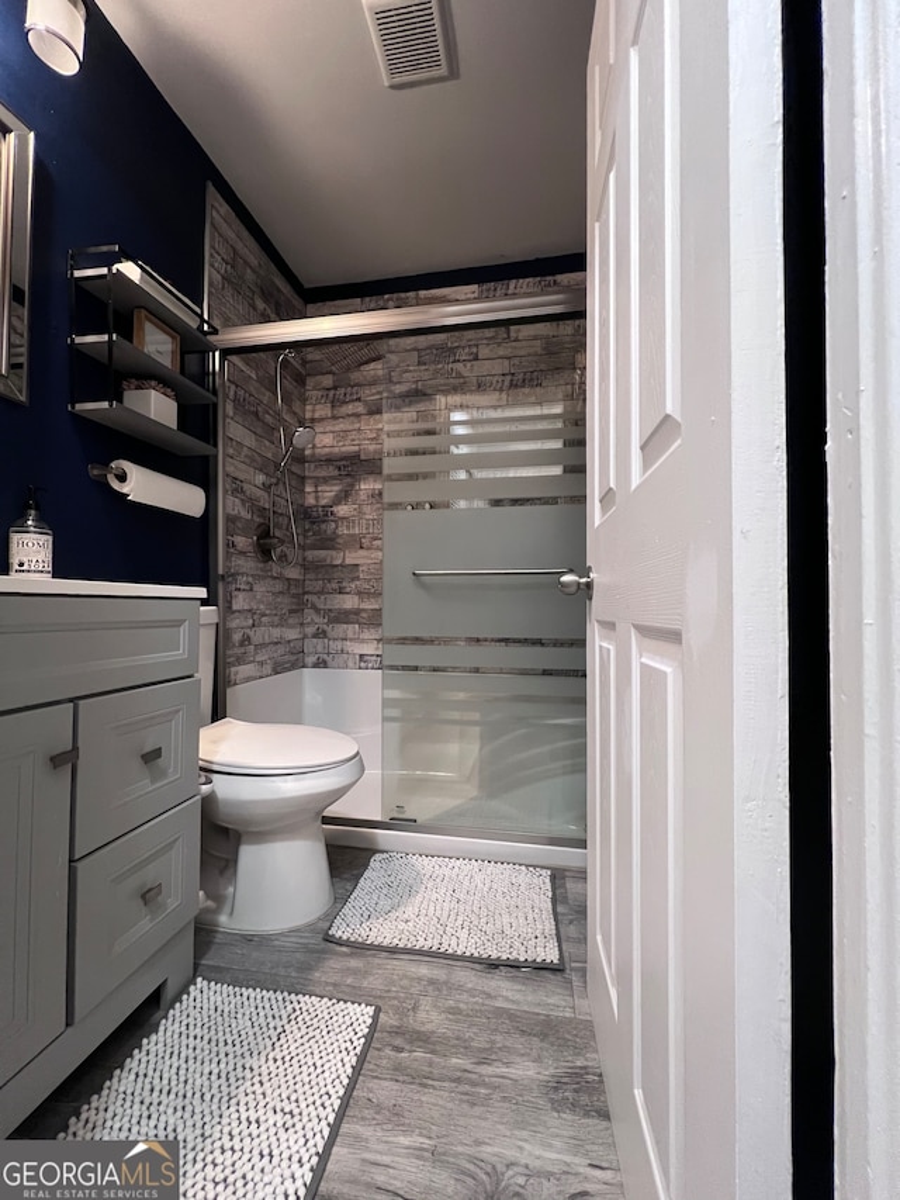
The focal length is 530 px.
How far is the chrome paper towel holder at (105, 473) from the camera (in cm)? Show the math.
Endpoints: (88, 474), (126, 473)
Physical size ≈ 9.9 cm
Size in the image = sqrt((126 - 88)^2 + (474 - 473)^2) = 38 px
Depth = focal length * physical size / size in the image = 530 * 9.9 / 38 = 138.1 cm
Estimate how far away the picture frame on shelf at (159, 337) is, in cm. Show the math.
Endpoints: (135, 310), (177, 372)
Physical size ≈ 21.3 cm
Size in the image = sqrt((177 - 135)^2 + (372 - 310)^2) = 75 px
Depth = focal length * physical size / size in the image = 530 * 21.3 / 75 = 150.5 cm
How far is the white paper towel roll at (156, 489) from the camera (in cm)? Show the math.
Endpoints: (106, 473), (206, 508)
Physical size ≈ 29.5 cm
Size in the image = sqrt((206 - 106)^2 + (508 - 473)^2) = 106 px
Depth = focal length * physical size / size in the image = 530 * 29.5 / 106 = 147.5 cm
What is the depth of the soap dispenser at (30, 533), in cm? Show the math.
Endpoints: (32, 488), (31, 576)
Physical size ≈ 18.6 cm
Size in the image = sqrt((32 - 31)^2 + (576 - 488)^2) = 88 px
Depth = focal length * physical size / size in the image = 530 * 18.6 / 88 = 112.0 cm
